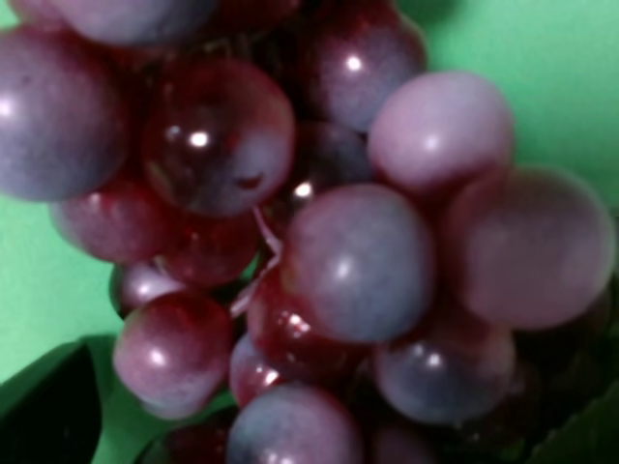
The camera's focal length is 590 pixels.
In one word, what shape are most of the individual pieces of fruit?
Round
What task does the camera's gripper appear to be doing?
It seems to be approaching a bunch of grapes, perhaps to pick it up.
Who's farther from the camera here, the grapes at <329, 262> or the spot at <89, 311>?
The spot at <89, 311>
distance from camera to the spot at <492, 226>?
2.7 in
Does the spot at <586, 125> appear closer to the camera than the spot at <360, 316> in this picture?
No
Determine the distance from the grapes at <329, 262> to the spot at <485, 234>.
0.7 in
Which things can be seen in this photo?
A bunch of reddish-purple grapes on a green surface, with a dark object at the lower left and part of a green leaf at the lower right.
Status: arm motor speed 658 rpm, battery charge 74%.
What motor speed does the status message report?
658 rpm
